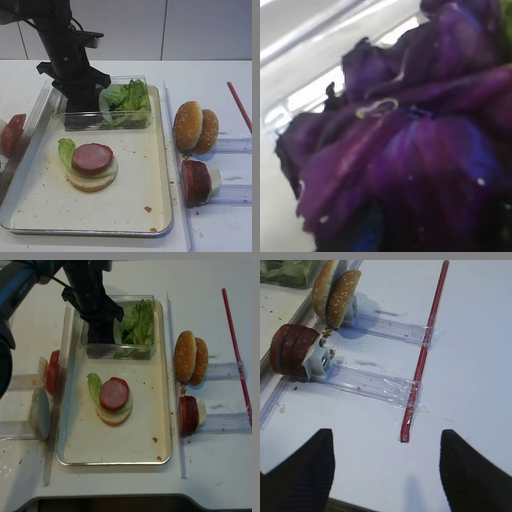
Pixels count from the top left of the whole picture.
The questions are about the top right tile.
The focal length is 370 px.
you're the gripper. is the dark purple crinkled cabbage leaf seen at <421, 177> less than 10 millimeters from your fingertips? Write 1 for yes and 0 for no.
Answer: 0
